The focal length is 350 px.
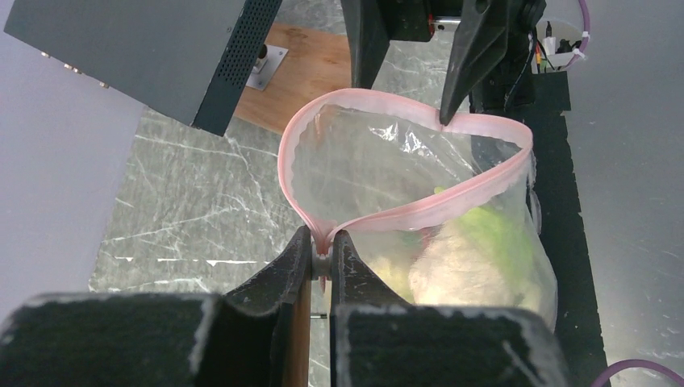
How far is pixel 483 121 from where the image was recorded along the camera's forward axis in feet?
0.833

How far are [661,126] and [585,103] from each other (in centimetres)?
8.7

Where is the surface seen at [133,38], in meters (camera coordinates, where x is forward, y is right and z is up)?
(0.385, -0.232, 0.176)

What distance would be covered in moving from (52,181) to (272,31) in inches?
19.90

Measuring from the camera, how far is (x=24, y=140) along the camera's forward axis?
1.937 ft

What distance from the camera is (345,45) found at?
0.639 m

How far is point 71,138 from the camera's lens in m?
0.659

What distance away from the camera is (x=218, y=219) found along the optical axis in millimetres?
614

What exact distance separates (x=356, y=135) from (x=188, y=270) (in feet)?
1.579

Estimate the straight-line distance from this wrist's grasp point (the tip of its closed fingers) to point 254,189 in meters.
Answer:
0.484

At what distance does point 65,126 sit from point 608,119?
0.894 meters

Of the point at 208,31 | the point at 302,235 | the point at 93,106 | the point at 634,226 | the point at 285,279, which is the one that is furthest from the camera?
the point at 93,106

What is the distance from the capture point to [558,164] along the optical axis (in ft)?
1.485

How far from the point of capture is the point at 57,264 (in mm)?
626

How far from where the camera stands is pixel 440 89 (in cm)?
55.5

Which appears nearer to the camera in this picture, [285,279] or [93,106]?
[285,279]

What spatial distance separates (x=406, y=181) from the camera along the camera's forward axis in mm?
254

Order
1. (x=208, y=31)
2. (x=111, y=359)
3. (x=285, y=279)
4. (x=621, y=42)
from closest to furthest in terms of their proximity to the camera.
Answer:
(x=111, y=359), (x=285, y=279), (x=208, y=31), (x=621, y=42)

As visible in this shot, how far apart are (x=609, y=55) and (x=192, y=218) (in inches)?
27.81

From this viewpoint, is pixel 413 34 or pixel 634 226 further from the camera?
pixel 634 226

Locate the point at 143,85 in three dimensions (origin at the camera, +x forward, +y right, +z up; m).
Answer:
(0.368, -0.210, 0.118)

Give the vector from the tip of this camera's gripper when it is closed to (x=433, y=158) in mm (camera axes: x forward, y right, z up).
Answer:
(111, 75, 45)

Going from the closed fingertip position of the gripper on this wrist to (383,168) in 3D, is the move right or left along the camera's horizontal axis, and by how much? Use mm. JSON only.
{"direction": "right", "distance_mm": 36}

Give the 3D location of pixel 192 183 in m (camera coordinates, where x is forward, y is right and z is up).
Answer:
(0.666, -0.285, 0.023)

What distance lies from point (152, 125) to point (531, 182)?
0.752 m

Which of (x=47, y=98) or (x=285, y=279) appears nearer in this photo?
(x=285, y=279)

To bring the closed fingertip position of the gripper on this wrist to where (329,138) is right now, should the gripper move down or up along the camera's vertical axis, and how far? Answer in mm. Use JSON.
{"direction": "up", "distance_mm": 55}
